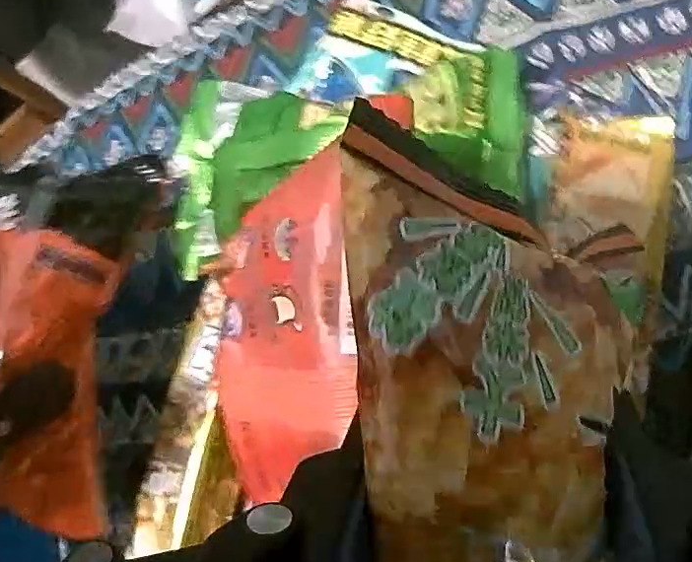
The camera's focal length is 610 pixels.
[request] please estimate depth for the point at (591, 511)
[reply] 3.6 inches
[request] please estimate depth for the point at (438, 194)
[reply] 4.2 inches
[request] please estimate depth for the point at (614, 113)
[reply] 8.3 inches
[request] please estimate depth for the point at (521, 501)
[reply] 3.5 inches
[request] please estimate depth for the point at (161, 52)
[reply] 13.4 inches
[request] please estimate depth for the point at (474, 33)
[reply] 9.7 inches
